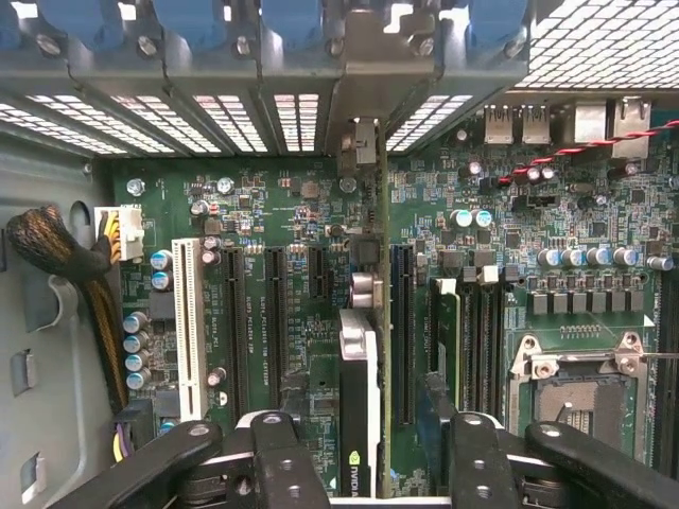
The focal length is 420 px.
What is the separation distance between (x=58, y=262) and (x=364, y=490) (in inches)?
4.93

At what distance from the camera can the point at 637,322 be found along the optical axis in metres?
0.219

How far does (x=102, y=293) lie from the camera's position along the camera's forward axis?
7.10 inches

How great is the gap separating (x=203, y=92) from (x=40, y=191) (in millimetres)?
95

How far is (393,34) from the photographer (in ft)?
0.295

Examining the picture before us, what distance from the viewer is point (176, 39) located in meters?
0.089

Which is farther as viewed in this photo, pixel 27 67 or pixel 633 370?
pixel 633 370

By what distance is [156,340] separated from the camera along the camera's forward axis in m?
0.203

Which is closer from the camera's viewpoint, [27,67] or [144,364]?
[27,67]

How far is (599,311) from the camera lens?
0.211 m

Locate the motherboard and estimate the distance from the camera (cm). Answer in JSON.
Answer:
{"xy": [266, 212], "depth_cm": 20.2}

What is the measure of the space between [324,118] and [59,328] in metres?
0.132

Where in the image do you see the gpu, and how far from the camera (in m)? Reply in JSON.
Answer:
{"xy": [361, 399], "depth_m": 0.136}

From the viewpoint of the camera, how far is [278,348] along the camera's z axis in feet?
0.678

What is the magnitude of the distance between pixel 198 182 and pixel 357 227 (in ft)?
0.258

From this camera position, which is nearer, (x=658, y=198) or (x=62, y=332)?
(x=62, y=332)

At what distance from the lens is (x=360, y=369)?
0.135 m

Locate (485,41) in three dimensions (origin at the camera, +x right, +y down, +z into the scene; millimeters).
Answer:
(32, -47, 90)

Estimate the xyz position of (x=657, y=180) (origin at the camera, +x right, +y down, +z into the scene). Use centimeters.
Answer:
(16.6, -4.1, 21.4)
